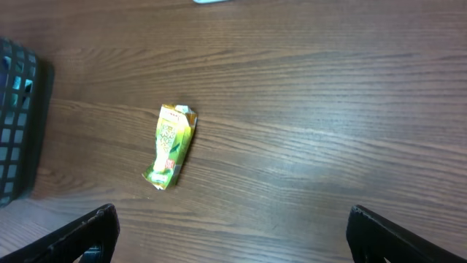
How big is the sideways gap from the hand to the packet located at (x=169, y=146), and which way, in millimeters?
That's 100 millimeters left.
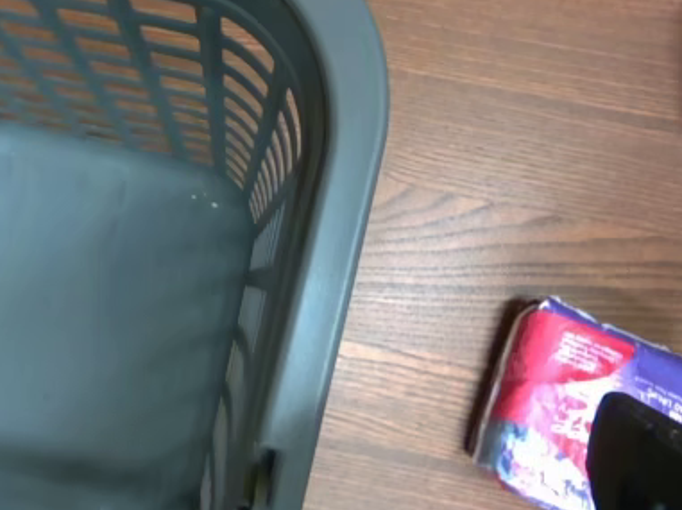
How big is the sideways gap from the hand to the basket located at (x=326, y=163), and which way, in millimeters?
That's 14 millimeters right.
